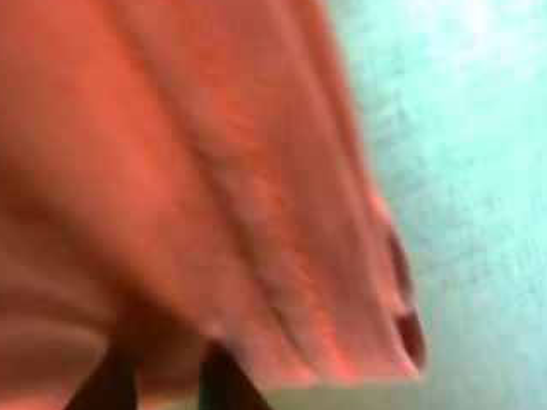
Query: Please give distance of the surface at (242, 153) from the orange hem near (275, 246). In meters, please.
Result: 0.018 metres
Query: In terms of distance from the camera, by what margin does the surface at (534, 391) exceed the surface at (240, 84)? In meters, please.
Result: 0.078 metres
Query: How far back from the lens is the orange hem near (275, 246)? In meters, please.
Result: 0.084 metres
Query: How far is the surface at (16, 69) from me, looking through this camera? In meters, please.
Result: 0.058 metres
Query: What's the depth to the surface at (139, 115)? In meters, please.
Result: 0.066 metres
